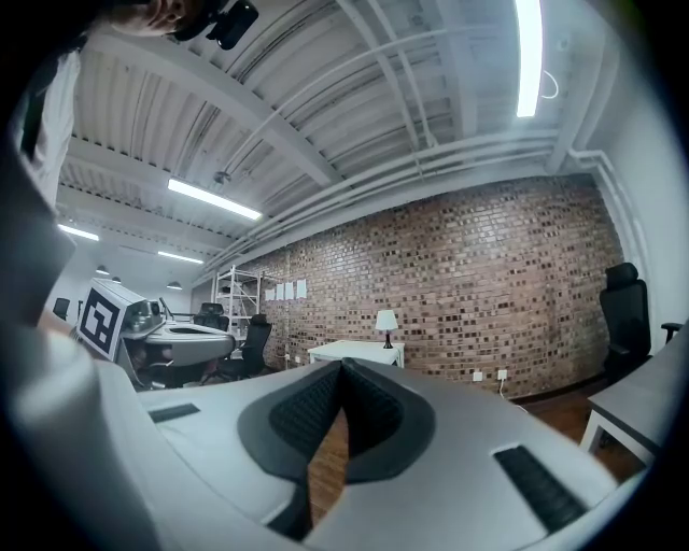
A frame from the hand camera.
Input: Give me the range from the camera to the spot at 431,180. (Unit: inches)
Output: 63.7 in
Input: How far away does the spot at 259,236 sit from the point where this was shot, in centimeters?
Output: 268.6 cm
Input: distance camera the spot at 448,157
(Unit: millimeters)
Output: 1202 mm
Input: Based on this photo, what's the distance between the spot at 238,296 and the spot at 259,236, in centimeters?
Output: 117.5 cm
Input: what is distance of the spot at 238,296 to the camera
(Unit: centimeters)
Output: 264.6 cm
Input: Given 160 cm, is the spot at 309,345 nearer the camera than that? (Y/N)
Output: N
